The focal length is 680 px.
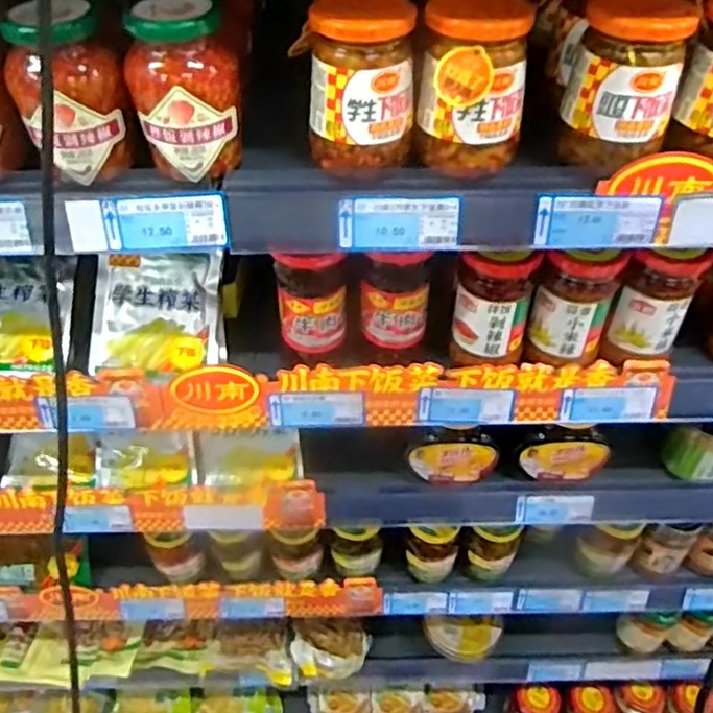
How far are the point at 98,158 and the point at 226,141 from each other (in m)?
0.084

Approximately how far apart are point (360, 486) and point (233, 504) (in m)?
0.147

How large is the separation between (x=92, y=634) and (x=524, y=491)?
71.4 centimetres

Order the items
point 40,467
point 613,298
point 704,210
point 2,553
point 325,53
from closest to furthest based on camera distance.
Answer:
point 325,53 → point 704,210 → point 613,298 → point 40,467 → point 2,553

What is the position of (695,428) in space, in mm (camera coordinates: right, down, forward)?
(341, 72, 689)

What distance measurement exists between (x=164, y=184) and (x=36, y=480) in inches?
16.44

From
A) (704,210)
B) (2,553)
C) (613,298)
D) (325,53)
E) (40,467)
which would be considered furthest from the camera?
(2,553)

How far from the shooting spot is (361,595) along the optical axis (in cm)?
87.7

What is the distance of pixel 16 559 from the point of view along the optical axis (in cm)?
85.4

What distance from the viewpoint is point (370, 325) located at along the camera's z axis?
1.876 ft

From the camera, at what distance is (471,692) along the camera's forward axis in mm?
1241

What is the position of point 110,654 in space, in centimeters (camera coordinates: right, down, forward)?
(-36.4, 43.9, 101.5)

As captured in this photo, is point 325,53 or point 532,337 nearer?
point 325,53

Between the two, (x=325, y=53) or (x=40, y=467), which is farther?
(x=40, y=467)

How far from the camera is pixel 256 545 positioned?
2.767 feet

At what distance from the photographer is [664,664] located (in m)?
1.069

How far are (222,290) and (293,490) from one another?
0.228 metres

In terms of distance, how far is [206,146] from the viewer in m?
0.433

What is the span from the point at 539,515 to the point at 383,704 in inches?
26.30

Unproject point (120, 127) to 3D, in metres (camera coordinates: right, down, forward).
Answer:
(-0.155, -0.150, 0.435)

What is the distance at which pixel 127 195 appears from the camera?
0.454 meters

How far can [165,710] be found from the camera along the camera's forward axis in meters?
1.231

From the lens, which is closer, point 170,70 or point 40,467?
point 170,70
